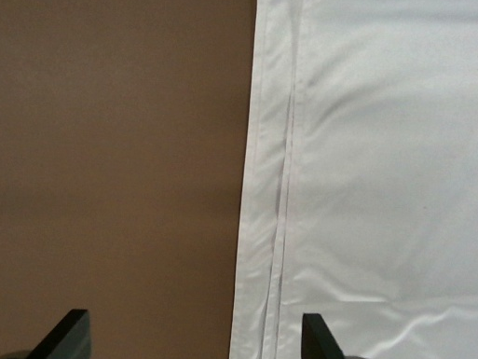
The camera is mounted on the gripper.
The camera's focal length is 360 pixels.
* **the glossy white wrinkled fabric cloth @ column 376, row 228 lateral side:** right
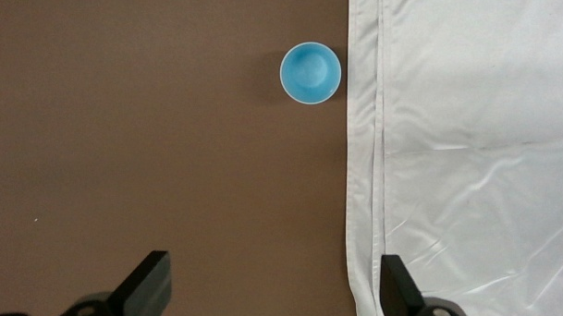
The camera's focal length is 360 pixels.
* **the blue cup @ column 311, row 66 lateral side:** right
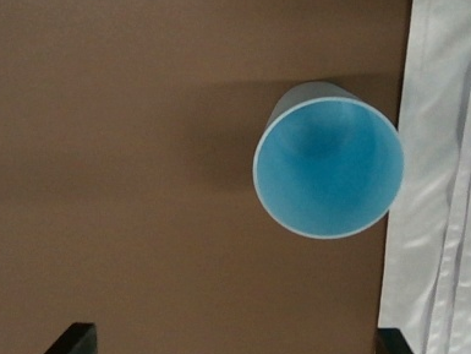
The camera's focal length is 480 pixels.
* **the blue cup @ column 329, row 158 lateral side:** right
